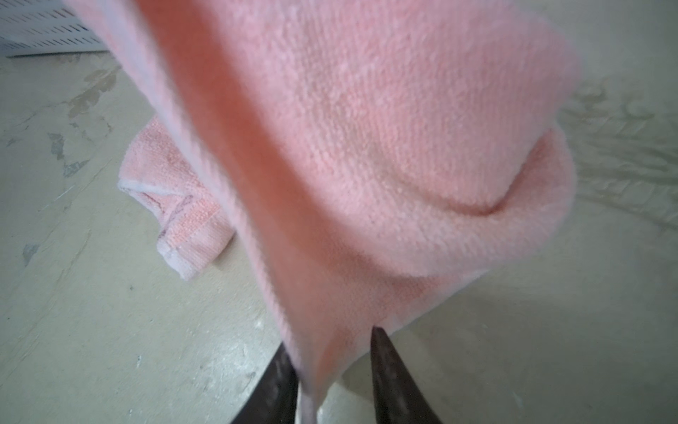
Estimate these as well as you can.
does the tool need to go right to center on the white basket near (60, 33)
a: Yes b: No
b
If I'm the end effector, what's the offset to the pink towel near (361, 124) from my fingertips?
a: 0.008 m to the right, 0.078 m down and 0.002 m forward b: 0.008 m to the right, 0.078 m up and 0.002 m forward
b
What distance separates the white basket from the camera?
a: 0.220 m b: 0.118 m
a
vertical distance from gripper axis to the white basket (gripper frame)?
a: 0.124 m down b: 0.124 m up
b
